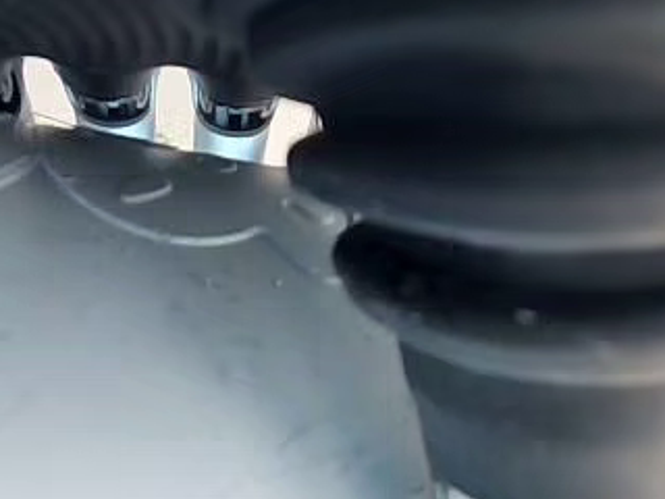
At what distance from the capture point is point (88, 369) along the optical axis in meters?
0.08

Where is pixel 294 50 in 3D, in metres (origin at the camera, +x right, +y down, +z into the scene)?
(-0.004, -0.020, 0.066)

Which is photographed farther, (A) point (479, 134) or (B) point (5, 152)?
(B) point (5, 152)

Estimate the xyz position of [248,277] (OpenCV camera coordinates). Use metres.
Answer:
(-0.013, 0.004, 0.094)

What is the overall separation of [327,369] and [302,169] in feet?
0.11

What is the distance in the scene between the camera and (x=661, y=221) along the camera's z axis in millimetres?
56

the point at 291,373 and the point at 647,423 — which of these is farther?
the point at 291,373

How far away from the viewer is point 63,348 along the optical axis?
83 millimetres

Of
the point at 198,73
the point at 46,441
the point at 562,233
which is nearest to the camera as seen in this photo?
the point at 562,233

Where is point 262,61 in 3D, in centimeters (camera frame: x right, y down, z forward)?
(-0.8, -2.1, 7.0)

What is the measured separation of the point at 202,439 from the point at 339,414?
0.064 ft

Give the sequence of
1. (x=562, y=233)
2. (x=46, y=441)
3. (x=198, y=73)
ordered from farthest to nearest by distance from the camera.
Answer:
(x=198, y=73) > (x=46, y=441) > (x=562, y=233)

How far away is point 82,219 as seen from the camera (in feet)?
0.30

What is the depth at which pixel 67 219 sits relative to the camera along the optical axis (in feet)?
0.30

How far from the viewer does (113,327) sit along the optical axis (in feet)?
0.28

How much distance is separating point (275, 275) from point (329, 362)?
0.02 m

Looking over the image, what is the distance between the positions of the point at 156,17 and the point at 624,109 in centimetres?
5.8

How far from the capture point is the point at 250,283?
9.3 centimetres

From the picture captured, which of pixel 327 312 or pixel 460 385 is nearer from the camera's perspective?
pixel 460 385

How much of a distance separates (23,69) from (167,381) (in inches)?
2.46

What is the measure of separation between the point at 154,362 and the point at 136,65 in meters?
0.05

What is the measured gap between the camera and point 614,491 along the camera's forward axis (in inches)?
2.58

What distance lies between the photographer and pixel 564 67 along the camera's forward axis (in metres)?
0.05
